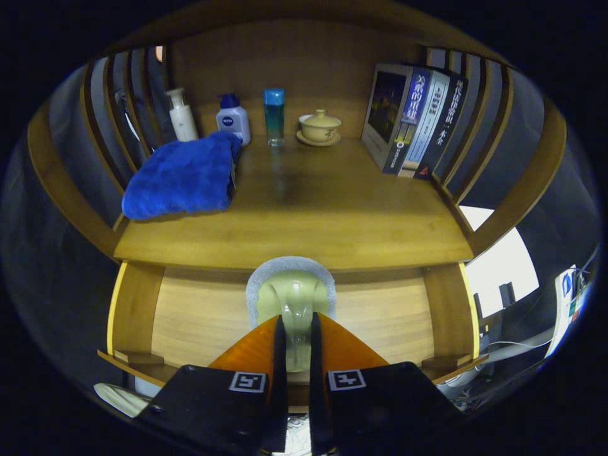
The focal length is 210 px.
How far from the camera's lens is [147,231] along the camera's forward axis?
0.784 ft

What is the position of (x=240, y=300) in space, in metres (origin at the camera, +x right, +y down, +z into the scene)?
(-0.100, 0.130, 0.297)

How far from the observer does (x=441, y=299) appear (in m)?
0.268

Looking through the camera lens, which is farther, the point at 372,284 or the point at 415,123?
the point at 372,284

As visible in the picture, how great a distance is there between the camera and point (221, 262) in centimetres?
21.9

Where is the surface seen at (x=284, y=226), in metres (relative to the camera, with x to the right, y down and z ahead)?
(-0.025, -0.002, 0.257)

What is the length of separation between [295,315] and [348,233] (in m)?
0.144

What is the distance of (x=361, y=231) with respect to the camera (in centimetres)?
25.6

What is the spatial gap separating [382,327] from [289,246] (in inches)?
8.52

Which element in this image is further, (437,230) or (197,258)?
(437,230)

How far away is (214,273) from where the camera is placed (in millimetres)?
321

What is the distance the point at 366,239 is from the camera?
0.248m

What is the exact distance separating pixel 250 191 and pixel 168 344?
31.9 centimetres

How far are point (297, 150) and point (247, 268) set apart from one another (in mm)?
289

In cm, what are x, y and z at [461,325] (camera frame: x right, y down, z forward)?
(23.6, 16.2, 20.5)

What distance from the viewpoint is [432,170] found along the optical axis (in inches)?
12.62

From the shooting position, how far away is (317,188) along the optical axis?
308 millimetres

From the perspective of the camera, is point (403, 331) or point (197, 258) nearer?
point (197, 258)

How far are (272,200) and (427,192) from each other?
271 mm

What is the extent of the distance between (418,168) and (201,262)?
385 mm

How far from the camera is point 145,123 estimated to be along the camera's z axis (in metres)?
0.235
